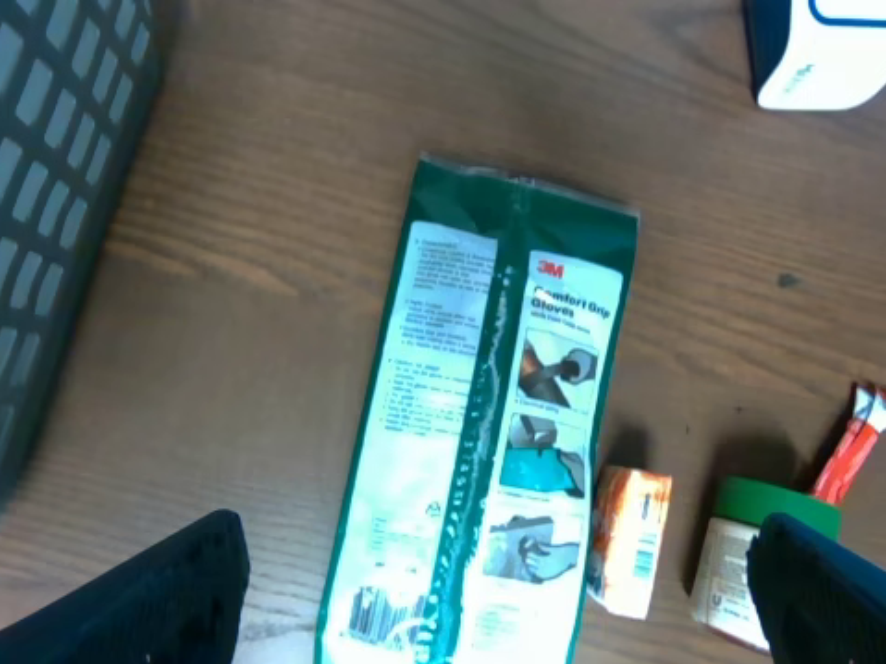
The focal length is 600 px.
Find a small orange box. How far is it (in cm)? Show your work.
Pixel: (631, 489)
Endpoints: (611, 612), (638, 470)
Span in the image = √((638 - 611)² + (612 - 470)²) = 145 px
Actual span ≈ 7.5 cm
Depth = focal length · actual span / span in the image = 600 · 7.5 / 145 = 31.0 cm
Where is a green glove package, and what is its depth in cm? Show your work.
Pixel: (455, 581)
Endpoints: (365, 409), (595, 455)
Span in the image = √((595 - 365)² + (455 - 409)²) = 235 px
Actual span ≈ 13.0 cm
Depth = focal length · actual span / span in the image = 600 · 13.0 / 235 = 33.2 cm
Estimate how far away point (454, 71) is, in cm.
40.3
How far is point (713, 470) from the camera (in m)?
0.383
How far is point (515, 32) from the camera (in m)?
0.414
